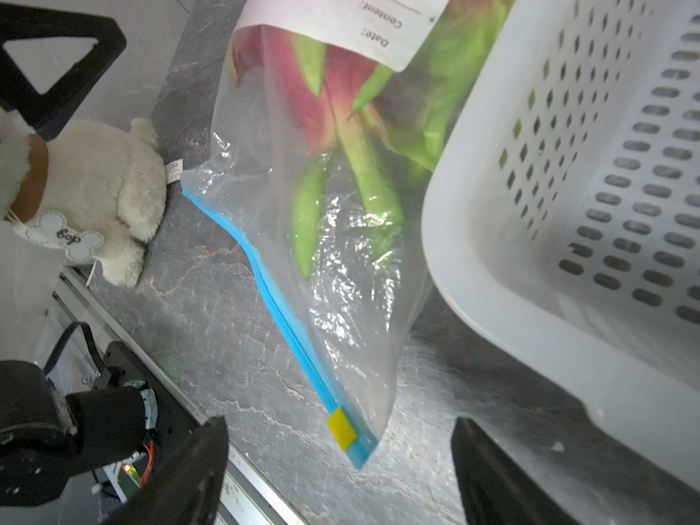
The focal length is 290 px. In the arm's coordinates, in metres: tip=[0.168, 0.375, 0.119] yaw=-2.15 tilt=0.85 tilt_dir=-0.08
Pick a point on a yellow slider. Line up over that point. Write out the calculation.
Yellow slider: pixel (342, 429)
Spot straight below the gripper: (425, 390)
Error right in the picture: about -0.018 m
Error up in the picture: about -0.008 m
Picture right, in the arm's axes = (cos(yaw), sin(yaw)) = (cos(-2.15), sin(-2.15)) = (-0.547, -0.837)
Picture up, in the arm's axes = (-sin(yaw), cos(yaw)) = (0.837, -0.547)
Move = error right * picture right + error up * picture up = -0.018 * (-0.547, -0.837) + (-0.008) * (0.837, -0.547) = (0.003, 0.019) m
New position = tip + move = (0.168, 0.375) + (0.003, 0.019) = (0.171, 0.394) m
Distance to move = sqrt(0.003^2 + 0.019^2) = 0.019 m
Lined up before moving (within 0.02 m)? 0.019 < 0.02, so yes
